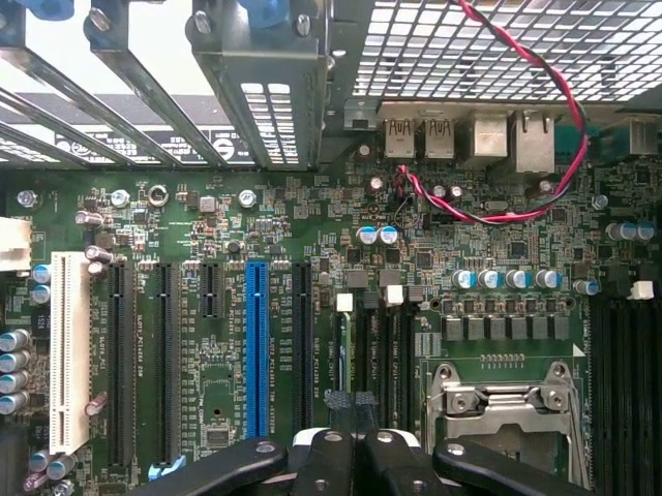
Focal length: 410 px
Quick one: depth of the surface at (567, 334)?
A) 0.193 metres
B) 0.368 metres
A
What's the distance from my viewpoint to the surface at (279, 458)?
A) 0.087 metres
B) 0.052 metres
A
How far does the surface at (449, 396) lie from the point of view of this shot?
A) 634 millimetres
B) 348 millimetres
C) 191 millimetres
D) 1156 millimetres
C
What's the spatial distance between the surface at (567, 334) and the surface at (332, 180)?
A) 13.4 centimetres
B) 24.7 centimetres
A
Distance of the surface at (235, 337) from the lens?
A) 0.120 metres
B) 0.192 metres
B
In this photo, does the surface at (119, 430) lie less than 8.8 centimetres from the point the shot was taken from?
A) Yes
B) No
B
